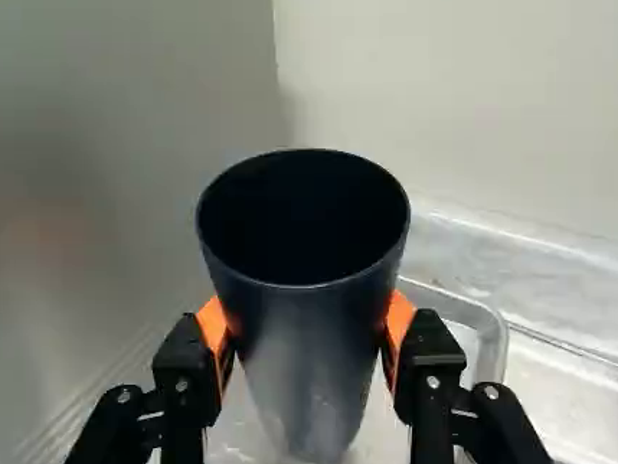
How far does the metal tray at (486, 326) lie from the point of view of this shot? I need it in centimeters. ~32.7 centimeters
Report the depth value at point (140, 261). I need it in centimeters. ~22.2 centimeters
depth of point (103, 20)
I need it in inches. ~6.2 inches
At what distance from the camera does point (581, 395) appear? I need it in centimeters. ~29.2 centimeters
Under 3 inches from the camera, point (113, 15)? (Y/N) N
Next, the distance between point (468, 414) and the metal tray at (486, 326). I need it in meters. ~0.241 meters
